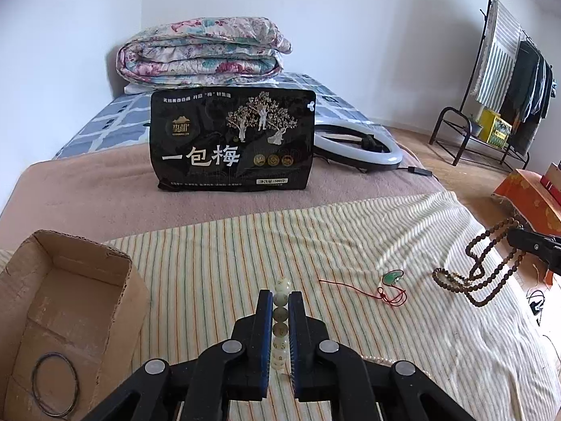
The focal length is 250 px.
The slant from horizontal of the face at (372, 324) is 0 degrees.
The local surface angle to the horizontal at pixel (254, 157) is 61 degrees.
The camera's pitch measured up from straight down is 49 degrees.
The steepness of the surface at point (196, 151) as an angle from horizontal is 71 degrees.
